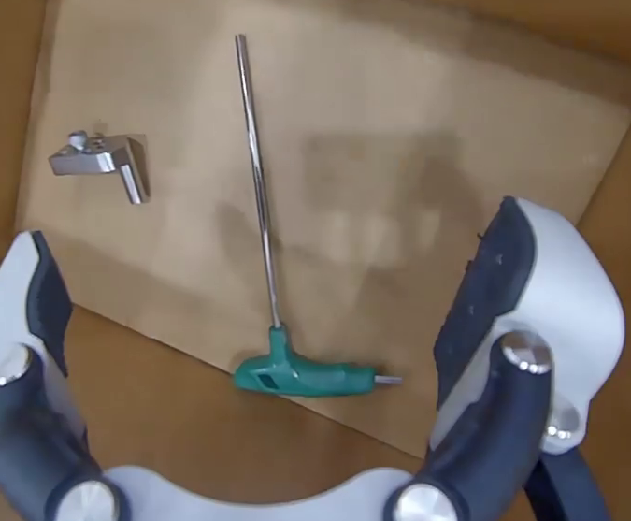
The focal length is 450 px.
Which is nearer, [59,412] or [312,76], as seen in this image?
[59,412]

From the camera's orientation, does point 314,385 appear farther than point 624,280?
Yes

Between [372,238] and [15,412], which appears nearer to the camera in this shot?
[15,412]

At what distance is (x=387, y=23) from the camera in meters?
0.192

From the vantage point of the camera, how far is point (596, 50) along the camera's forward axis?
18.0 centimetres

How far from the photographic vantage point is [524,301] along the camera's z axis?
3.38 inches

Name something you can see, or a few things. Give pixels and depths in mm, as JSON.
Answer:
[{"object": "green-handled T-shaped hex key", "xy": [290, 376], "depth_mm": 246}]

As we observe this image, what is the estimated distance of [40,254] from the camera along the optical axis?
0.325 feet

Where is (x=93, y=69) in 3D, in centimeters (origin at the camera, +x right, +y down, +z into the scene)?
(-12.0, -10.1, 21.9)

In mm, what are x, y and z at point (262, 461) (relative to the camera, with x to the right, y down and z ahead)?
(-27, 99, 229)

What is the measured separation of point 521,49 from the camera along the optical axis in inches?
7.44

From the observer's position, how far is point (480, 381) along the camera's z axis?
3.20 inches

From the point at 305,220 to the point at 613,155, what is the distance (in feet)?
0.471

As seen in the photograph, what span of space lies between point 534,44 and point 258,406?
22.7 centimetres

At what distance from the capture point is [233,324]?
0.257m

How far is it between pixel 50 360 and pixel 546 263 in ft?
0.323

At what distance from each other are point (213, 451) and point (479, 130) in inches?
7.74

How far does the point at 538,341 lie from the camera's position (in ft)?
0.262
